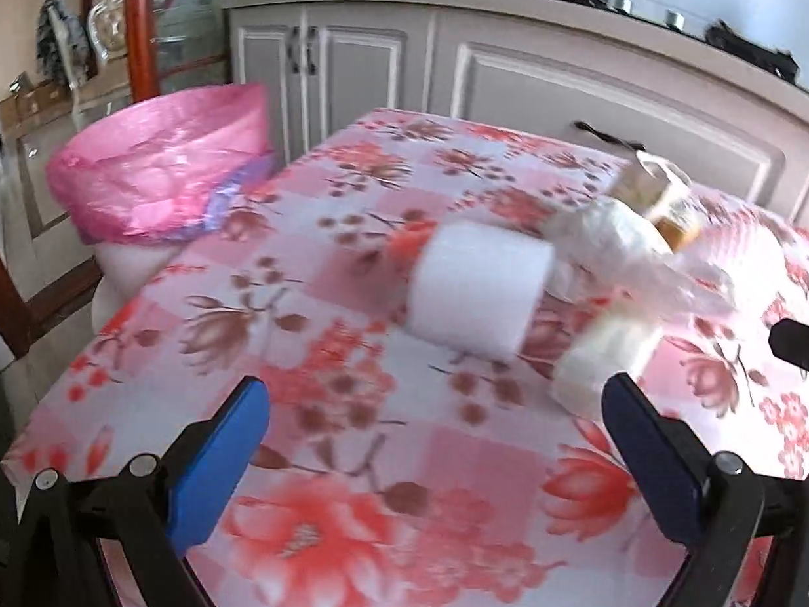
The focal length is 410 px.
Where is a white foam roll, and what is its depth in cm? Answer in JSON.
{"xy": [476, 289], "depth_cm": 20.7}
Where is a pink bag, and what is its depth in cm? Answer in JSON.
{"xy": [159, 171], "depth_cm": 25.4}
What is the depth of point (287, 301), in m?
0.250
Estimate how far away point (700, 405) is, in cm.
20.5
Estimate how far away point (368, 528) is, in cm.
14.8
